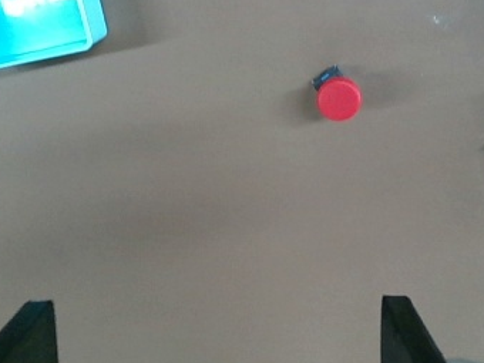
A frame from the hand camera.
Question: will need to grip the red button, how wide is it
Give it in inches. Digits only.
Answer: 1.5

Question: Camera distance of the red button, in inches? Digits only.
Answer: 18.9

